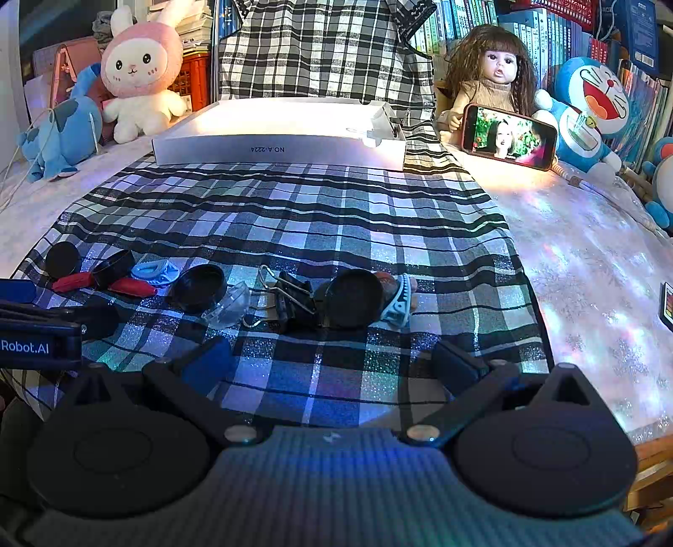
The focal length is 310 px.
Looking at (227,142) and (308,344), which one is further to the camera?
(227,142)

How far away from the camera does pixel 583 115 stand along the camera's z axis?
1.217 ft

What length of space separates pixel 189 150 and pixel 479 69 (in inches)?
18.05

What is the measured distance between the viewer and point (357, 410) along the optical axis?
12.9 cm

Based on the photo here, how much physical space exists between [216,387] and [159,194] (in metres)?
0.229

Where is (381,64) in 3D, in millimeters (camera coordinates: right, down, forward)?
(85, -360, 468)

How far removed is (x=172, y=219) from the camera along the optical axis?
0.243m

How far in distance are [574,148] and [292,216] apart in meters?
0.517

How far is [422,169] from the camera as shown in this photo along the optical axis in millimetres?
337

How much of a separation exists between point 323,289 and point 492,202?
0.643 ft

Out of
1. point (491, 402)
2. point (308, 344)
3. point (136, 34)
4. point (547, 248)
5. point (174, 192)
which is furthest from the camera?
point (136, 34)

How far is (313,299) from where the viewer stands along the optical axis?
17.4 cm

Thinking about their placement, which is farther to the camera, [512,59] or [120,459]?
[512,59]

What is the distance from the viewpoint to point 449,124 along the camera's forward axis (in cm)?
44.5

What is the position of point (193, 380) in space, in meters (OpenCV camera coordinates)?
(-0.048, 0.039, 0.096)

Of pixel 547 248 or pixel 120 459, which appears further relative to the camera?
pixel 547 248

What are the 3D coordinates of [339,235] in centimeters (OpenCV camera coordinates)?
(0.4, -2.3, 22.6)

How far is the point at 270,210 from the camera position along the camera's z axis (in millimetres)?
249

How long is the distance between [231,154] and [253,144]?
0.030 meters

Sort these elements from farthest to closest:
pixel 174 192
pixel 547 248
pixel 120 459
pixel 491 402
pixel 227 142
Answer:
pixel 227 142
pixel 174 192
pixel 547 248
pixel 491 402
pixel 120 459

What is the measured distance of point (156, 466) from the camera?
4.1 cm

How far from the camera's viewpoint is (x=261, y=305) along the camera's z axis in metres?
0.176

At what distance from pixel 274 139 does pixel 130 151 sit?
28.5 cm
